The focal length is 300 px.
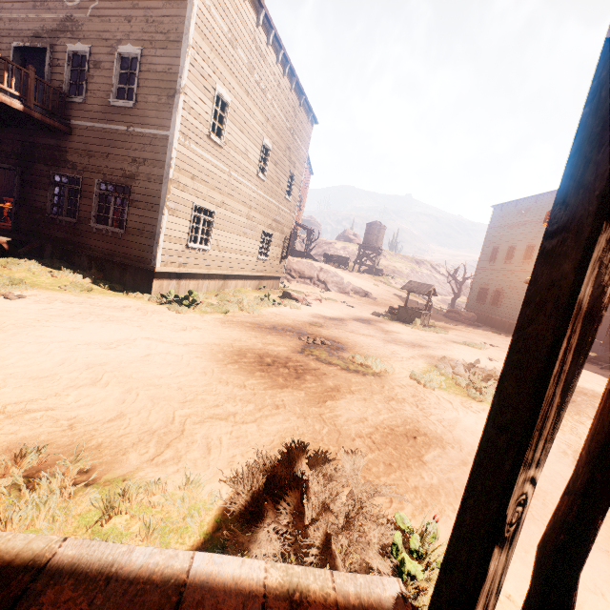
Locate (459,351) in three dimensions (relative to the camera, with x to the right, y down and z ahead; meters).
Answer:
(5.78, 1.73, 11.39)

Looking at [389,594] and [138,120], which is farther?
[138,120]

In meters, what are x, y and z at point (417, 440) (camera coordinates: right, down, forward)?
(1.60, 1.92, 4.31)

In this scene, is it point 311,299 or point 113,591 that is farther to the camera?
point 311,299

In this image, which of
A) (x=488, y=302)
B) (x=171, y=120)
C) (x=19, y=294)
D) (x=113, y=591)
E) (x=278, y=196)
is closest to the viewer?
(x=113, y=591)

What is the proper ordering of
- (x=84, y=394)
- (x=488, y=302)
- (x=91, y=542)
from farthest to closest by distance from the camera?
(x=488, y=302) > (x=84, y=394) > (x=91, y=542)

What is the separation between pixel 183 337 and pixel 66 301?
3.34 m

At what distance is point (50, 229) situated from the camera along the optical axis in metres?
10.7

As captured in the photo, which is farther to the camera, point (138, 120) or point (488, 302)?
point (488, 302)

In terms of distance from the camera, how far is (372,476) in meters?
3.36

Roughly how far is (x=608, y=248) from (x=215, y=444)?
138 inches

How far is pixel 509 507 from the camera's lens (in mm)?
858

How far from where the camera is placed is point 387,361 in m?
8.16

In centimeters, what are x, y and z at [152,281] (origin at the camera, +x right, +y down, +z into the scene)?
(-493, -75, 983)

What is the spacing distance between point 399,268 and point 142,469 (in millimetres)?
51852

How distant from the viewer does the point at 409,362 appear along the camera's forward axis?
8438 mm

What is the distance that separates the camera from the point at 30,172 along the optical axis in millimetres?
10695

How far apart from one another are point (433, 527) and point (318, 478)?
991 millimetres

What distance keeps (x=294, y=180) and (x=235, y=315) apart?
1242 cm

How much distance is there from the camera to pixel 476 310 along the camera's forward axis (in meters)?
29.0

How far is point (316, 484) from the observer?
8.60 ft

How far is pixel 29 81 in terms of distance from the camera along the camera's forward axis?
28.8ft

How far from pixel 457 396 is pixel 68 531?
657 cm
